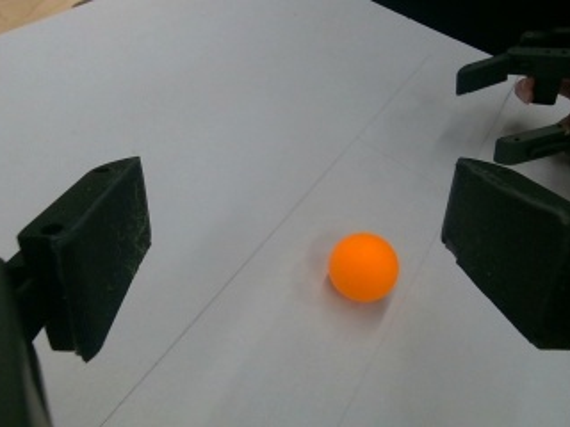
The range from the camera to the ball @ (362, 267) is 212 millimetres.
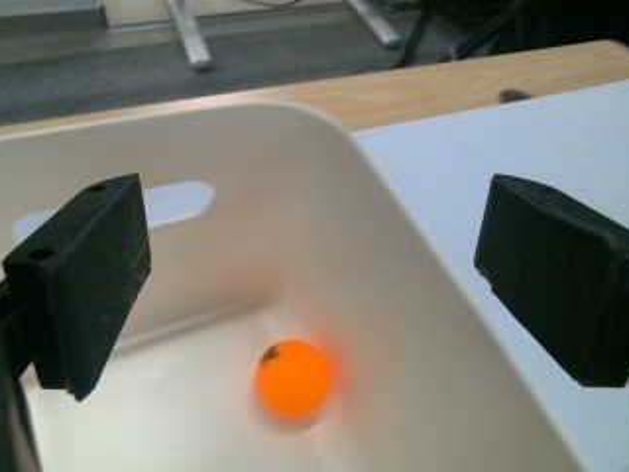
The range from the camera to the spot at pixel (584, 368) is 78 millimetres.
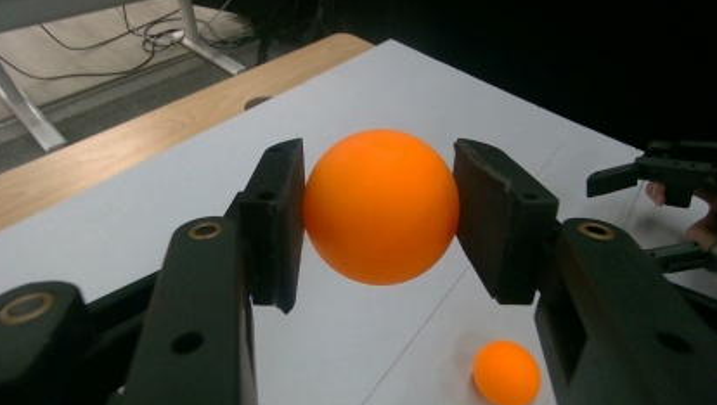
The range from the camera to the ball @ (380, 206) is 88 millimetres.
